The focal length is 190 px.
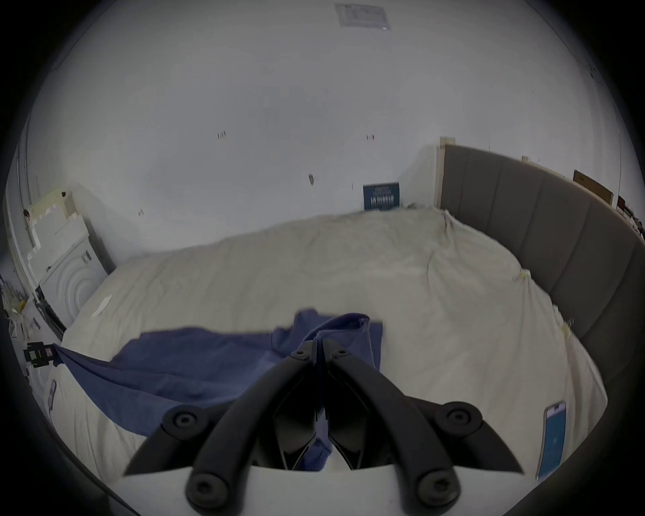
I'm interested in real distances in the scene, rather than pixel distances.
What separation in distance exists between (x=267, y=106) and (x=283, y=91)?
0.087 meters

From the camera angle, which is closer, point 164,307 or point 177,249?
point 164,307

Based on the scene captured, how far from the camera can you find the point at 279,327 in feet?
1.208

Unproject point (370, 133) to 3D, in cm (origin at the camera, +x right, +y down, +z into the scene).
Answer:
(19.5, -51.6, 66.7)

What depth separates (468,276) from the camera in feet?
1.240

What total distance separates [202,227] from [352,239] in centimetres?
73.8

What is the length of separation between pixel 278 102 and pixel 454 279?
0.838m

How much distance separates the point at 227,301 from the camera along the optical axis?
455mm

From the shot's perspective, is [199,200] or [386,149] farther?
[199,200]

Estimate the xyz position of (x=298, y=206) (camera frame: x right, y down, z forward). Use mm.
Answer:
(-107, -233, 825)

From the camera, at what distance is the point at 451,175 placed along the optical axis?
2.001 feet

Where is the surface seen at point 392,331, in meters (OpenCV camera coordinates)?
(0.130, 0.135, 0.322)

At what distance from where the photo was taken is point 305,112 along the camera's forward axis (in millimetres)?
604

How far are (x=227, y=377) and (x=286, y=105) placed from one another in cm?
86.5

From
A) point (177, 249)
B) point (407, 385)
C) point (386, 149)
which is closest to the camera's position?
point (407, 385)

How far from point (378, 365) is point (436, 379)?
0.101 meters

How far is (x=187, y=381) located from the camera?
0.253 metres

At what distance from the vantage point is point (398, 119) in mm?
627

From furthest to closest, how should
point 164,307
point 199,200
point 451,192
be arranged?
point 199,200
point 451,192
point 164,307

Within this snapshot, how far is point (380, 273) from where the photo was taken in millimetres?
456

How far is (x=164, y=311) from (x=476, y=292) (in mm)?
846

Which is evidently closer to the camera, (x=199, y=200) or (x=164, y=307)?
(x=164, y=307)

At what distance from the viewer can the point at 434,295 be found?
0.363 meters
